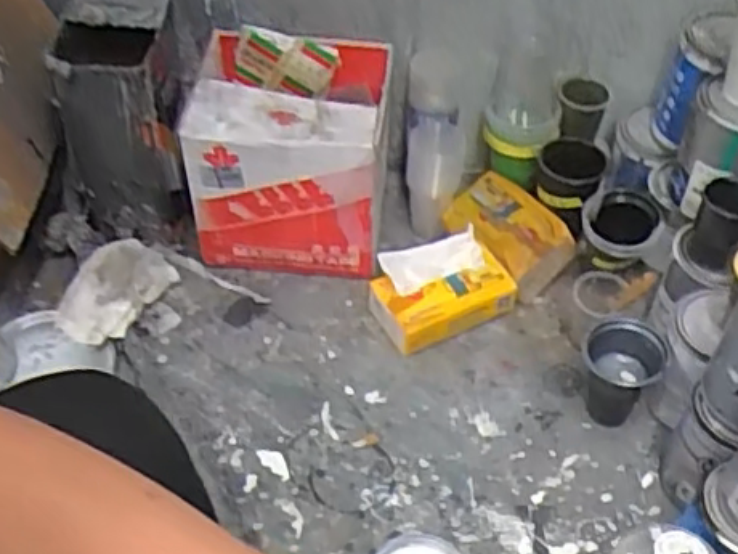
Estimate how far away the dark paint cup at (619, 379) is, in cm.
103.4
